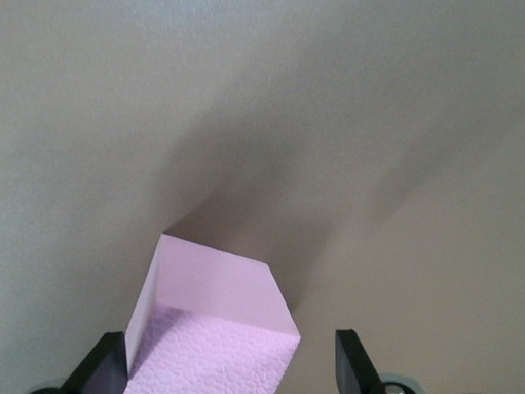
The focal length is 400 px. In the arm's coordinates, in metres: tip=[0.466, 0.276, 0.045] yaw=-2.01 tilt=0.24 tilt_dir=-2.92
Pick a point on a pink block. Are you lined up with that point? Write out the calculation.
Pink block: at (213, 334)
Going straight down, the gripper lands at: (232, 339)
Error right in the image ~ -0.007 m
Error up in the image ~ 0.015 m
Image right, in the arm's axes = (cos(yaw), sin(yaw)) = (cos(-2.01), sin(-2.01)) = (-0.425, -0.905)
Image up, in the arm's axes = (-sin(yaw), cos(yaw)) = (0.905, -0.425)
Move = error right * image right + error up * image up = -0.007 * (-0.425, -0.905) + 0.015 * (0.905, -0.425) = (0.017, 0.000) m
New position = tip + move = (0.466, 0.276) + (0.017, 0.000) = (0.483, 0.276) m
Distance to move = sqrt(0.017**2 + 0.000**2) = 0.017 m
Lined up (within 0.02 m)? 0.017 < 0.02, so yes
